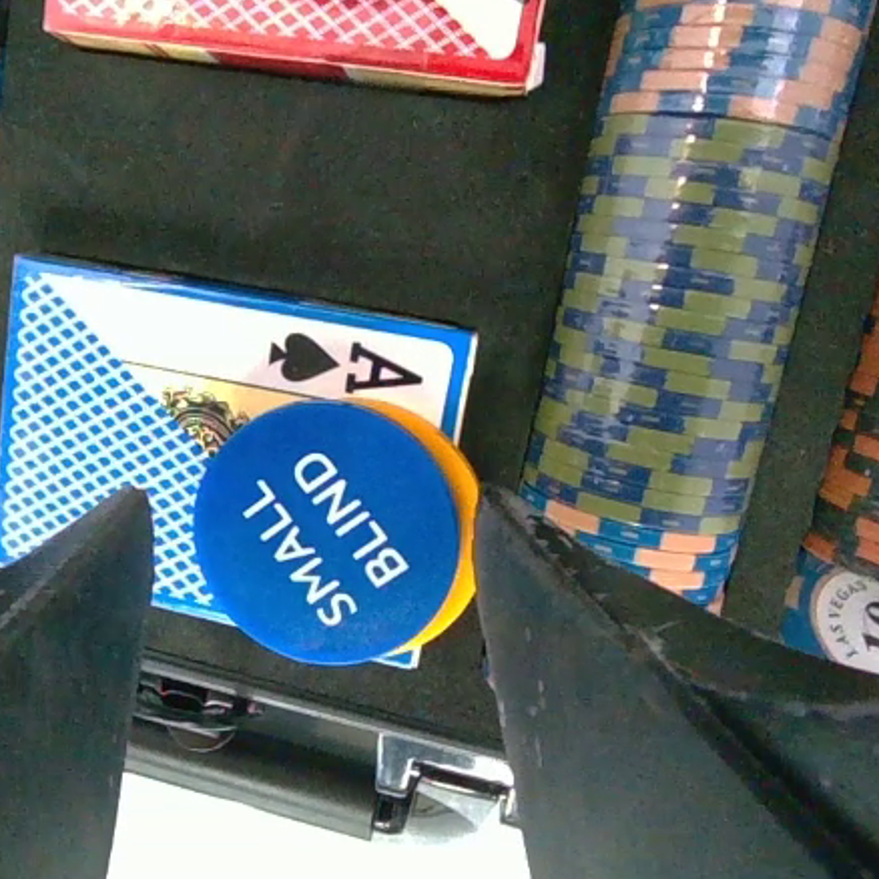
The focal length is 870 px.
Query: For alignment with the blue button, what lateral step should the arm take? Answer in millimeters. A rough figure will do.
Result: Right by 3 millimetres
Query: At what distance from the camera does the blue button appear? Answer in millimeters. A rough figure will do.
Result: ~153 millimetres
